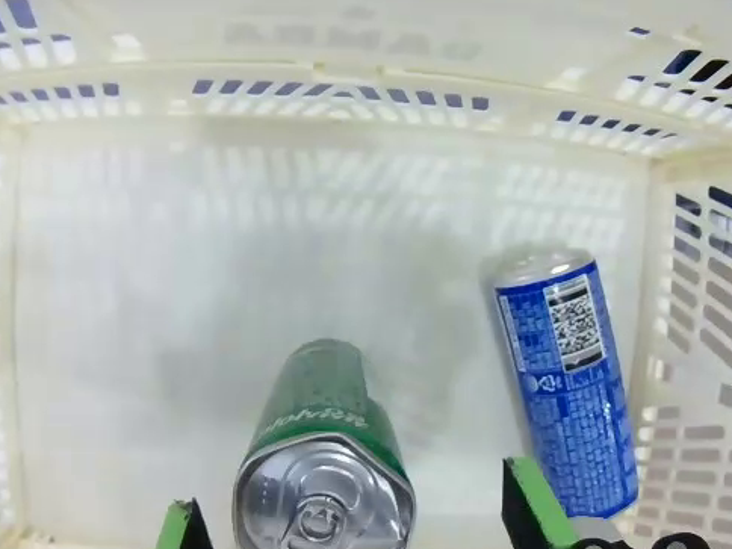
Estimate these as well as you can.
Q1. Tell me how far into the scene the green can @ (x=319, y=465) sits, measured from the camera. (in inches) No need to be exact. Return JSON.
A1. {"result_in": 5}

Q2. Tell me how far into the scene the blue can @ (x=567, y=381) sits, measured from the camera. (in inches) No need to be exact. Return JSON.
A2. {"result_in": 9}

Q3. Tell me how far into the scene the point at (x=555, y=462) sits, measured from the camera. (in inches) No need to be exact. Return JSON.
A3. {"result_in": 10}

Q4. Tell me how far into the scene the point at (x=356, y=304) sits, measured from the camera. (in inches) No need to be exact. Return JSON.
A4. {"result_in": 11}

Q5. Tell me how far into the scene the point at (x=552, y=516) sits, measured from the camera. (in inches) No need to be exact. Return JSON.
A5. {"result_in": 4}

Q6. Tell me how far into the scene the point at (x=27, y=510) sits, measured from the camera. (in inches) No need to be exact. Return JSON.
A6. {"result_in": 10}

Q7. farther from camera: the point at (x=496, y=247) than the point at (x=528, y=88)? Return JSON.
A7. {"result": true}

